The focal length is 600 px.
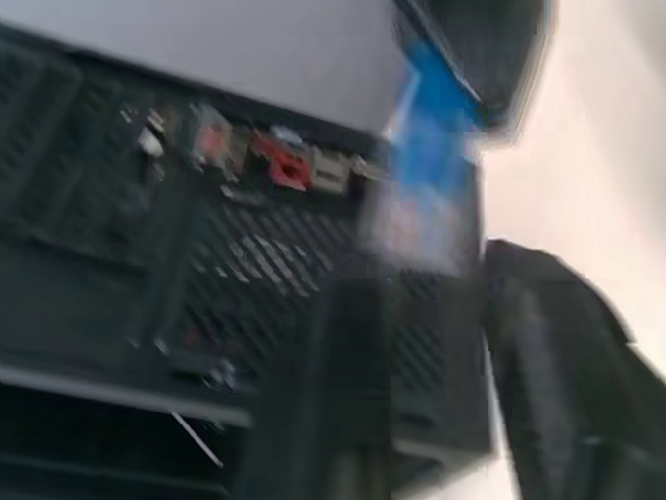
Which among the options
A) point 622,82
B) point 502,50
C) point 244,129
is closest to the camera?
point 502,50

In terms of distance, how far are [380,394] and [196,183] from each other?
258 millimetres

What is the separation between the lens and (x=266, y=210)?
31.4 cm

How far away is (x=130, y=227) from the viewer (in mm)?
288

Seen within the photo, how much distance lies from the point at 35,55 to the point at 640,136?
0.301 metres

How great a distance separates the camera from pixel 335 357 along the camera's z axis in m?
0.070

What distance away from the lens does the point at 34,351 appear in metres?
0.252

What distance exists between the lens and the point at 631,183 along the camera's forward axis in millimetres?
221

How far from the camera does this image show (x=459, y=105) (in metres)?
0.078

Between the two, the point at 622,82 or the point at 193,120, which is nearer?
the point at 622,82

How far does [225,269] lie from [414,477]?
154mm

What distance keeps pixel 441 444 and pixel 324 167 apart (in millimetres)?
159

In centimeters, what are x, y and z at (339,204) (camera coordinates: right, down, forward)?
(0.4, -2.5, 32.9)

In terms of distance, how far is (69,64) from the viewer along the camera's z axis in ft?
1.075

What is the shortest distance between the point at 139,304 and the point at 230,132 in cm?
11.2

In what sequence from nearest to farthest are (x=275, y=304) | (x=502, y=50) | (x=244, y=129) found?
(x=502, y=50) < (x=275, y=304) < (x=244, y=129)

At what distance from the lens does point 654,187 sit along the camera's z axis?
0.680ft

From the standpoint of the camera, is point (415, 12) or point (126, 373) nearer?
point (415, 12)

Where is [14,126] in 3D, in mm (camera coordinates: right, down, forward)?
(-153, -60, 298)

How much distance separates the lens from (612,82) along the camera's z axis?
9.82 inches

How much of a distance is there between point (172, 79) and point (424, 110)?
0.288m

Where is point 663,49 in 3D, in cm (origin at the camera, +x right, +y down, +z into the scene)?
(13.0, -7.9, 21.9)

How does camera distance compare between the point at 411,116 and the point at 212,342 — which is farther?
the point at 212,342
